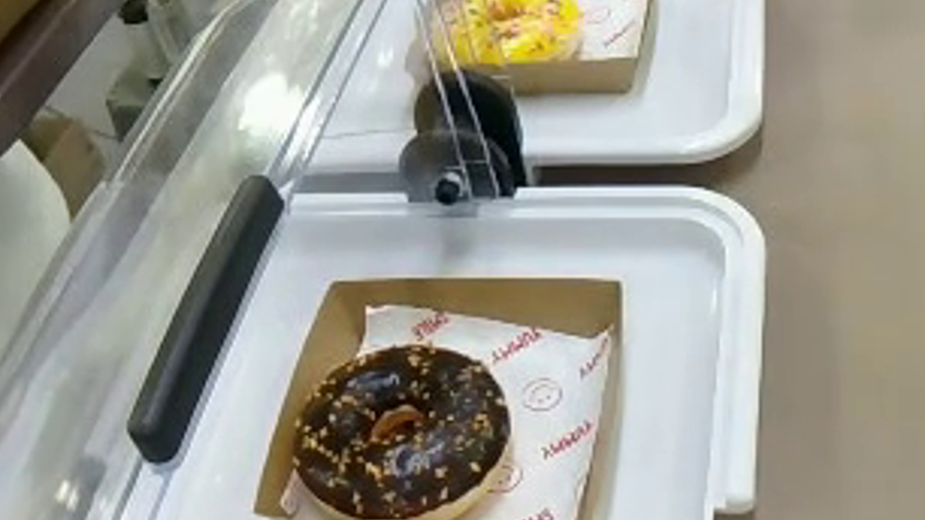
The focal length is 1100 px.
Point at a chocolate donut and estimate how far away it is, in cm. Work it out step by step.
Location: (403, 433)
Opposite edges: (296, 425), (507, 443)
Size in the image = √((507 − 296)² + (443 − 425)²) = 212 px
Physical size ≈ 9.1 cm
Distance from the camera = focal length × physical size ÷ size in the image = 1100 × 9.1 ÷ 212 = 47.2 cm
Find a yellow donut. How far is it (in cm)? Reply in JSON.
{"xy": [518, 19], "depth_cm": 65.1}
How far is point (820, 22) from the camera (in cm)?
66.8
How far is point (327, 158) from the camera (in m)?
0.607
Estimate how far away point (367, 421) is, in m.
0.454
